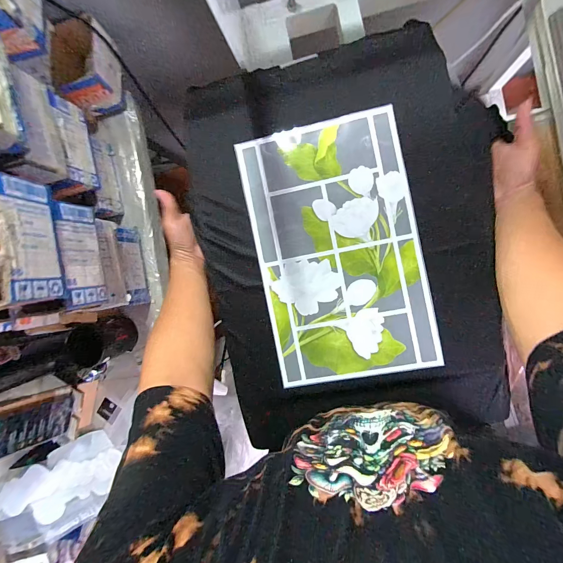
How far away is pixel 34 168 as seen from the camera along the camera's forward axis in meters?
0.439

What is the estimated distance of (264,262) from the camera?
470mm

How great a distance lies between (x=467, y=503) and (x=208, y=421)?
25.4cm

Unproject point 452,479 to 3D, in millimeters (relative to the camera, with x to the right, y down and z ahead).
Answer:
(127, 145, 223)

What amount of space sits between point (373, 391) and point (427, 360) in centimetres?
11.3

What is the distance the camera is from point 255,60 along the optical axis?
0.582 metres

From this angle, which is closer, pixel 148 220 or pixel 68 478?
pixel 148 220

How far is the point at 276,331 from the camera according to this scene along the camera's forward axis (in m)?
0.474

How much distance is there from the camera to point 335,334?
460 mm

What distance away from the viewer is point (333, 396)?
1.691 ft

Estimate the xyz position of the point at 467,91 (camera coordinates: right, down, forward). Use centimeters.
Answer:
(66.7, -68.0, 102.5)

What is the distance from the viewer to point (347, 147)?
1.446 ft

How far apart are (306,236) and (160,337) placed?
248 millimetres

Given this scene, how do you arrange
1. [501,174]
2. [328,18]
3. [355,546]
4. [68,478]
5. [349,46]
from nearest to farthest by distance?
1. [355,546]
2. [501,174]
3. [349,46]
4. [328,18]
5. [68,478]

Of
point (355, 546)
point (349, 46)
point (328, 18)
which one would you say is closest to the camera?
point (355, 546)

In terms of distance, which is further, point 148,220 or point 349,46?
point 148,220

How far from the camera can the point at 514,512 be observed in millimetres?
188

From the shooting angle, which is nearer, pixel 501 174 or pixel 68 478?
pixel 501 174

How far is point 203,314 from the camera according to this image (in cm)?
46.7

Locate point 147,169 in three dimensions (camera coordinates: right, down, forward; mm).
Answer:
(-288, -244, 669)

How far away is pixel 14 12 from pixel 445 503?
2.448ft

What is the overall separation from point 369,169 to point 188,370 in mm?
373

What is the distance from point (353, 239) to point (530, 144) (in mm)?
258
